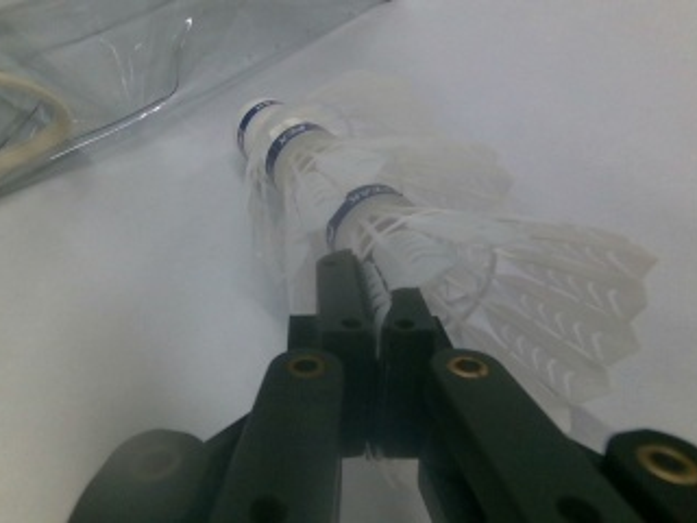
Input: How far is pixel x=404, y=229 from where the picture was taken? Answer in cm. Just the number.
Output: 12.4
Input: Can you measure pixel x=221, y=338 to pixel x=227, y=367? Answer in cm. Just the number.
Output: 1.0
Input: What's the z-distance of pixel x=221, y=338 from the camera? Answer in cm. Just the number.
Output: 14.4
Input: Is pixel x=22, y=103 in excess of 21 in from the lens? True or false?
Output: false
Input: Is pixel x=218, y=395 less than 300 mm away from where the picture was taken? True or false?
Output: true
